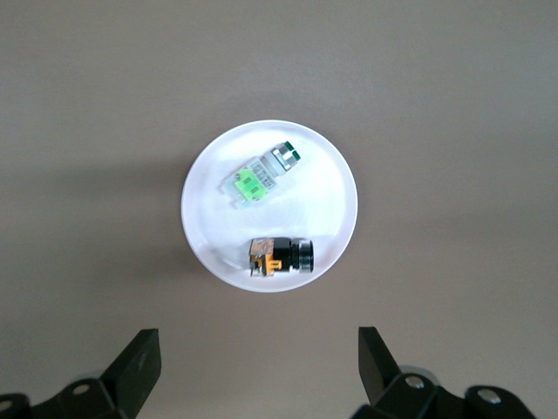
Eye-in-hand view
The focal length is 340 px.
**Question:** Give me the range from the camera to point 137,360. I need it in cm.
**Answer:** 12.6 cm

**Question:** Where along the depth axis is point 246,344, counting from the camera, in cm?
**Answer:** 40.7 cm

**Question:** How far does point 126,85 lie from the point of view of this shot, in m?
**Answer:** 0.327 m

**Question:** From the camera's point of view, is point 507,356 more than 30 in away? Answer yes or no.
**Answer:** no

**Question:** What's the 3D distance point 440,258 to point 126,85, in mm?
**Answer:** 396 mm

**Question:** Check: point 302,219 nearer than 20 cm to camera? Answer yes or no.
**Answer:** no

